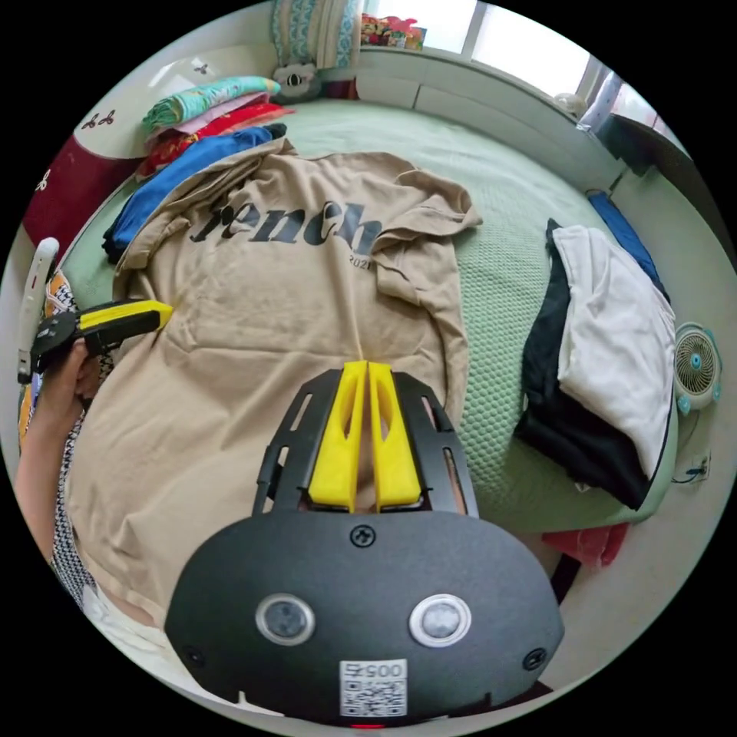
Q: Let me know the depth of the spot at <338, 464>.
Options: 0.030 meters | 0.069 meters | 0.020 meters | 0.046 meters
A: 0.069 meters
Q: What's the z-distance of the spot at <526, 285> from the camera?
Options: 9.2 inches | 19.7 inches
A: 9.2 inches
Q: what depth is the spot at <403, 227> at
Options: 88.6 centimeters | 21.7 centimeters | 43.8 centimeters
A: 21.7 centimeters
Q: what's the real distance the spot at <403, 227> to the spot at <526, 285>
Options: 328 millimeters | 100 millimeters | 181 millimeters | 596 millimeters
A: 181 millimeters
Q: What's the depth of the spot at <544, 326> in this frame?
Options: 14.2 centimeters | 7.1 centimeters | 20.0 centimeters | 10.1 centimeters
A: 20.0 centimeters
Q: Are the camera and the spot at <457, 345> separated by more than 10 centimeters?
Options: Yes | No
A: Yes
